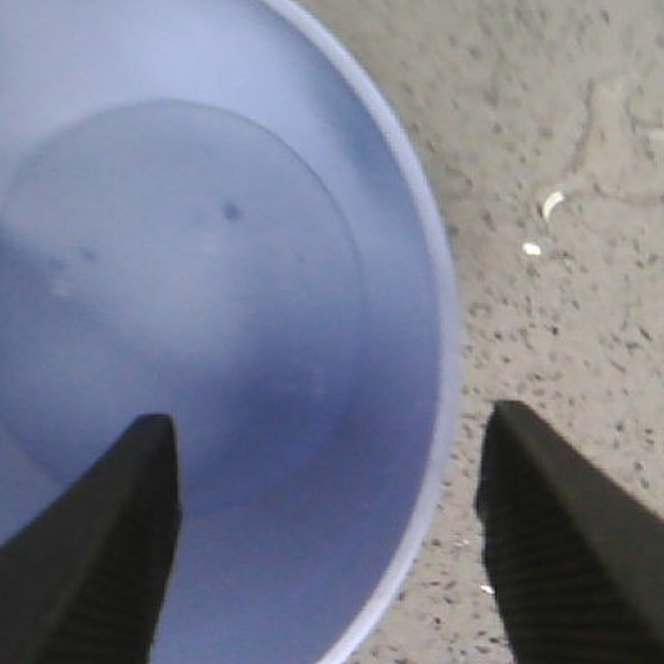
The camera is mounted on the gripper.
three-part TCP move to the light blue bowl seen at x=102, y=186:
left 0.058m, then up 0.012m, then forward 0.103m
